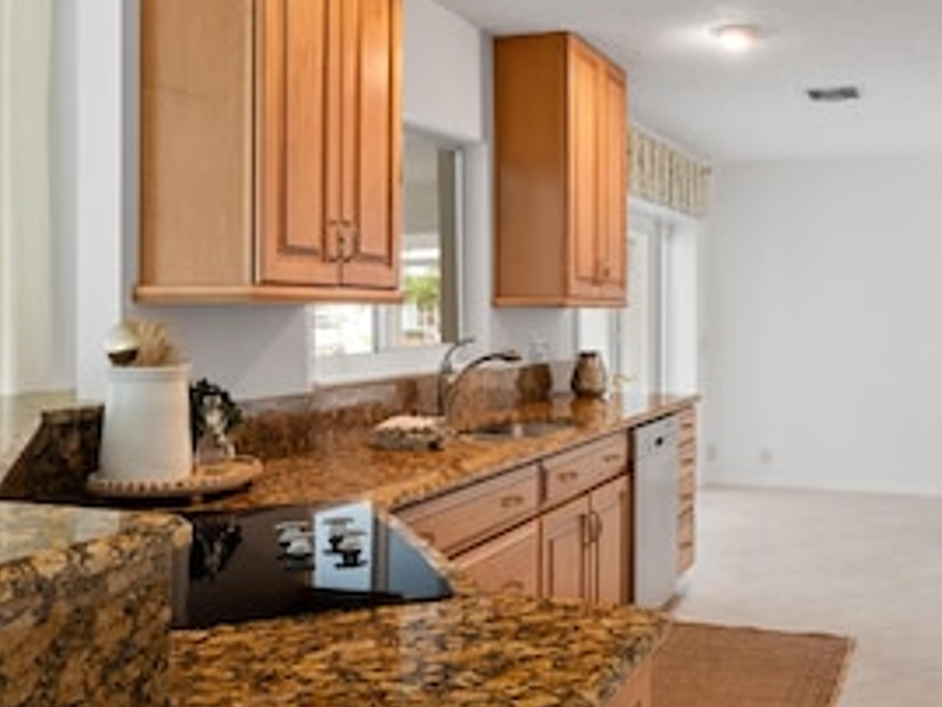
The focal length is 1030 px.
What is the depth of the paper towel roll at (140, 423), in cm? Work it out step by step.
Edges: (145, 365), (145, 484)
True size ≈ 24.2 cm
Apparent size = 484 - 365 = 119 px
Distance from the camera = focal length × true size / apparent size = 1030 × 24.2 / 119 = 209.5 cm
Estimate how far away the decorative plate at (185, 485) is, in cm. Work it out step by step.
Edges: (89, 494), (262, 473)
True size ≈ 35.2 cm
Apparent size = √((262 - 89)² + (494 - 473)²) = 174 px
Distance from the camera = focal length × true size / apparent size = 1030 × 35.2 / 174 = 208.4 cm
